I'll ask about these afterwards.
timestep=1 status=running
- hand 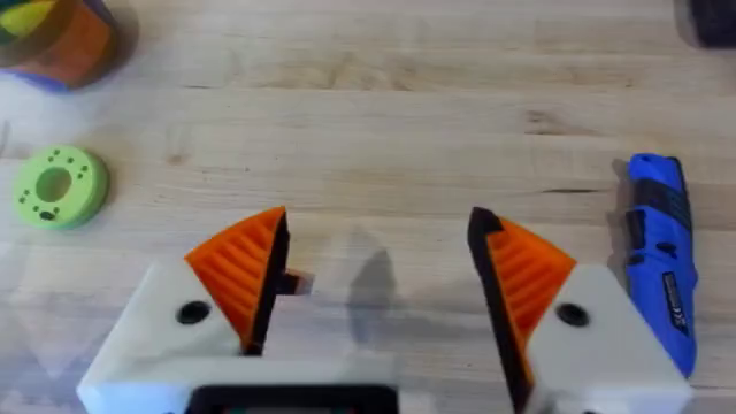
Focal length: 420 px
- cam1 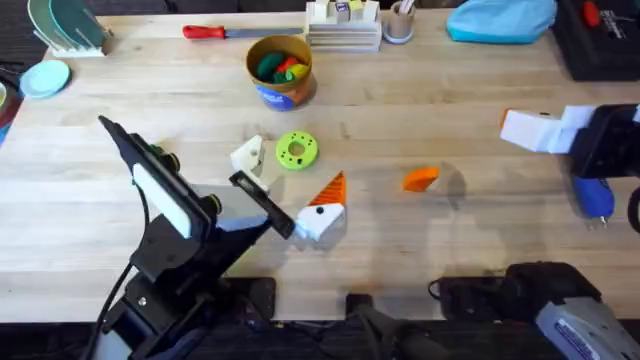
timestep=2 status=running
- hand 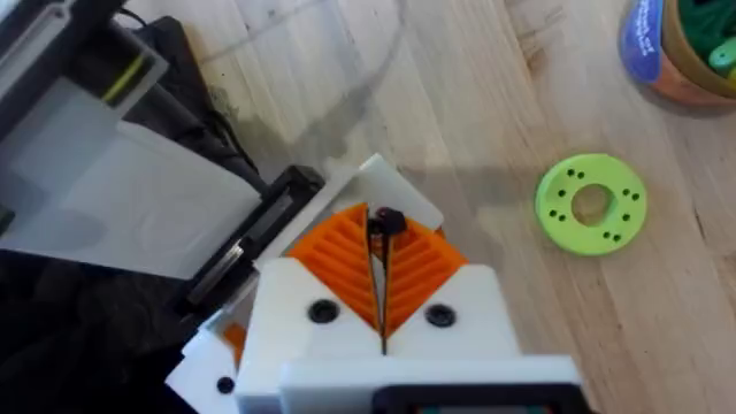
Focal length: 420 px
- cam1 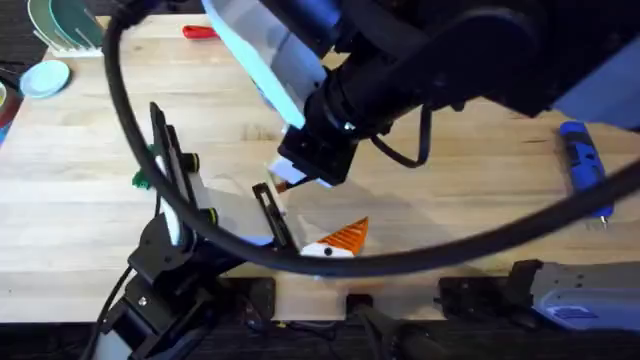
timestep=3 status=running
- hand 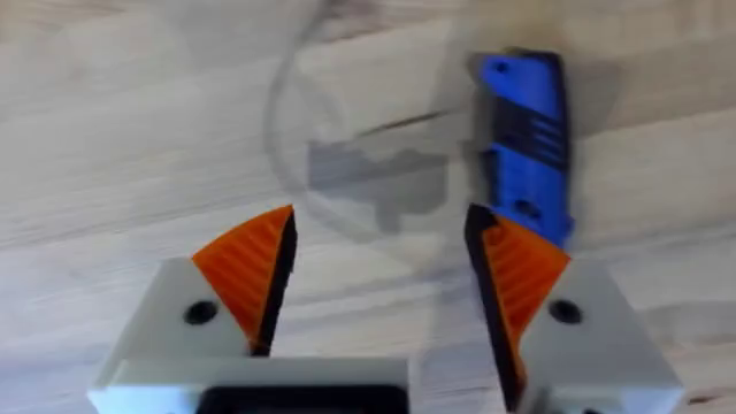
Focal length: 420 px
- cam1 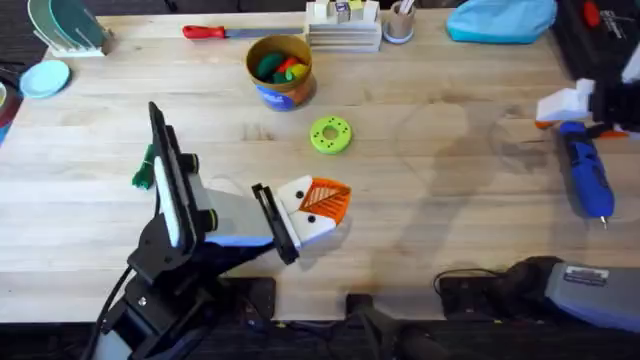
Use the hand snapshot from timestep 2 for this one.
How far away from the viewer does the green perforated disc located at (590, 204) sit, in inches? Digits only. 14.9
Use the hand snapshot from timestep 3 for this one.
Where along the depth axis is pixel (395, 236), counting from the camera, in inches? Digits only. 11.7
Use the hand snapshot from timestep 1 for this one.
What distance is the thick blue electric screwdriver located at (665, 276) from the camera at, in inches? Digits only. 13.7
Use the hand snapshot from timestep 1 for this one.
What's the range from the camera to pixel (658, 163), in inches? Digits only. 14.8
